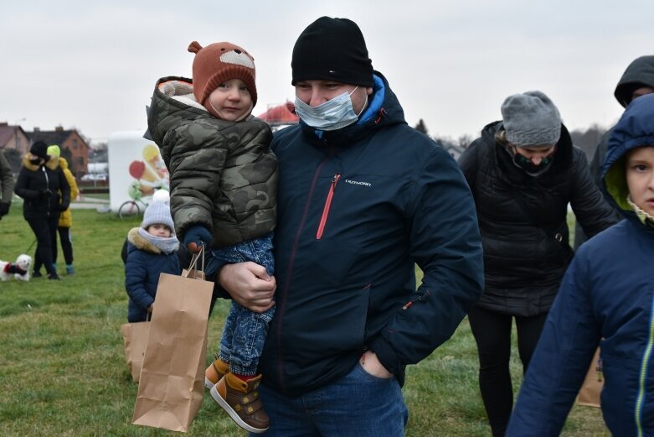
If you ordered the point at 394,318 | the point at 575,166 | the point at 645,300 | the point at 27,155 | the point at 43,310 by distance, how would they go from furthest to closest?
1. the point at 27,155
2. the point at 43,310
3. the point at 575,166
4. the point at 394,318
5. the point at 645,300

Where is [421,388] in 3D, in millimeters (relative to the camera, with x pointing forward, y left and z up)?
(5699, -666, -1196)

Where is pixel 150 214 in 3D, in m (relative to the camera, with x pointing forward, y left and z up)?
(5.95, 1.30, 0.03)

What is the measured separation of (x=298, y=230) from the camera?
2479mm

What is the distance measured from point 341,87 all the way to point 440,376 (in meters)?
3.95

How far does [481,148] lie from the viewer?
4.14 meters

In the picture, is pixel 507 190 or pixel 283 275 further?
pixel 507 190

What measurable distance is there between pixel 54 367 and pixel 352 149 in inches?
190

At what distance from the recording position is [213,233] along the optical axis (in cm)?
255

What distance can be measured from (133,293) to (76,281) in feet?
19.2

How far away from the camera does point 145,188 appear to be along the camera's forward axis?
22.3 meters

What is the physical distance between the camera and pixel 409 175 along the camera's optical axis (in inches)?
94.7

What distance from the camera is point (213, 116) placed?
2.72 meters

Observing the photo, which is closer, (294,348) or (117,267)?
(294,348)

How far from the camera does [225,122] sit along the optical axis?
2.64m

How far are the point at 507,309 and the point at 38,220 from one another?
8615 mm

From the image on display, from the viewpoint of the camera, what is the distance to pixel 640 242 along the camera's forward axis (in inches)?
79.8

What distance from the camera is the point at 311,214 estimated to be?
247cm

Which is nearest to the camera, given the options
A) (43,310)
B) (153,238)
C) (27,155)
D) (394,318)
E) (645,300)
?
(645,300)

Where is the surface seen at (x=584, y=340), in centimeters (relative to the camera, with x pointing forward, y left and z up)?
(212, -67, -32)

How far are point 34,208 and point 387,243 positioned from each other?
31.7 feet

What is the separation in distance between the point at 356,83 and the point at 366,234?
0.47 m

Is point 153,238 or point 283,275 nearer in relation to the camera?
point 283,275
